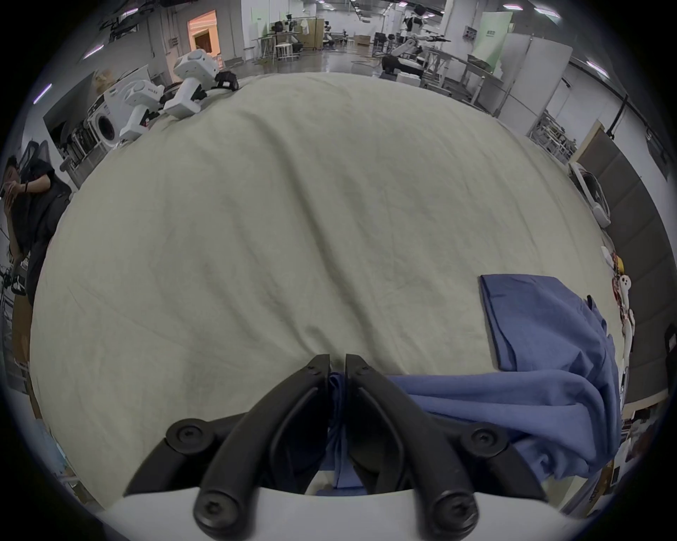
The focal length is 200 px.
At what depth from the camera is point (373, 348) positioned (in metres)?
0.119

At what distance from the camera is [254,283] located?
0.430 feet

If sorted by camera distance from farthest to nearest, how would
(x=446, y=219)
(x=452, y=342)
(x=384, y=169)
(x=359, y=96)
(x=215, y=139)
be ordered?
(x=359, y=96) > (x=215, y=139) > (x=384, y=169) > (x=446, y=219) > (x=452, y=342)

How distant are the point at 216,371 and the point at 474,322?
188mm

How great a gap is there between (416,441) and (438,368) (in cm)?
8.5

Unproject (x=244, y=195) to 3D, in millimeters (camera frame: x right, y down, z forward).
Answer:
(-87, -71, 166)

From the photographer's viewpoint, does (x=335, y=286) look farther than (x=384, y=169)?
No

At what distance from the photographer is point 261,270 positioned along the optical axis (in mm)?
135

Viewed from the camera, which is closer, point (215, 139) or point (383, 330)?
point (383, 330)

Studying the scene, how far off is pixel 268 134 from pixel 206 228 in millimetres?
163

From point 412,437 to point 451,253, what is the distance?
147 mm

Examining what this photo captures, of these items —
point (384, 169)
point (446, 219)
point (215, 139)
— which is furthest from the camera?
point (215, 139)

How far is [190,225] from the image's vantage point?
0.149 meters

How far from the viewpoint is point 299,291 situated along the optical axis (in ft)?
0.430

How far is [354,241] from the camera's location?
0.494ft

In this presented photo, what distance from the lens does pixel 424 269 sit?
14.4 centimetres

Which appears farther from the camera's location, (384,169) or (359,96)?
(359,96)

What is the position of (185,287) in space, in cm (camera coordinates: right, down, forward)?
(-11.7, 1.3, 12.5)

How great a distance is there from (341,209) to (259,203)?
7.3cm

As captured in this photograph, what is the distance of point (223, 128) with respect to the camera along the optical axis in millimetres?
232

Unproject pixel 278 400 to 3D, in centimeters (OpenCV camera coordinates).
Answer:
(-2.4, 5.1, 6.6)

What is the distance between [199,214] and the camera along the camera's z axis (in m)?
0.155

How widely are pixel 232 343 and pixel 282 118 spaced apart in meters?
0.310
